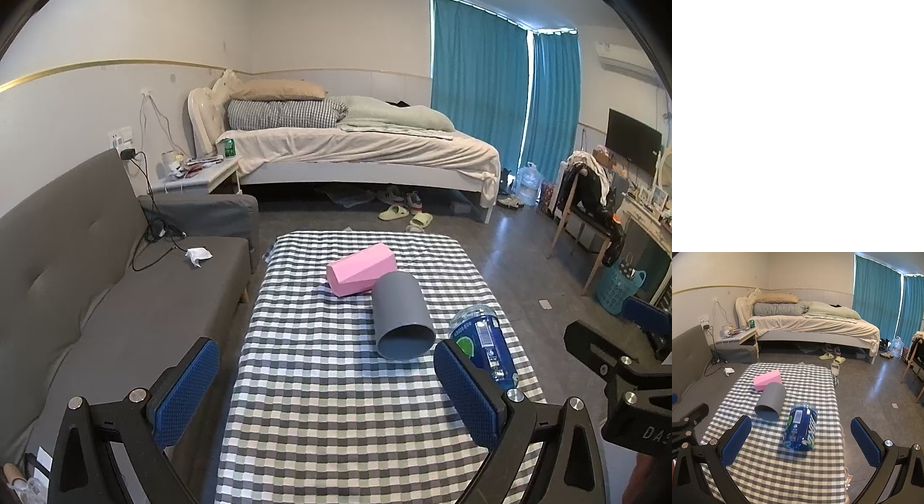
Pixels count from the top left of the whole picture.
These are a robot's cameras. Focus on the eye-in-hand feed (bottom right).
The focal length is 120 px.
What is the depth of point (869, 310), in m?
2.43
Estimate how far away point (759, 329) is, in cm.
155.4
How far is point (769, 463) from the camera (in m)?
0.22
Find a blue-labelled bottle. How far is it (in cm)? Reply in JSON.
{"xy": [801, 429], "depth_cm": 23.6}
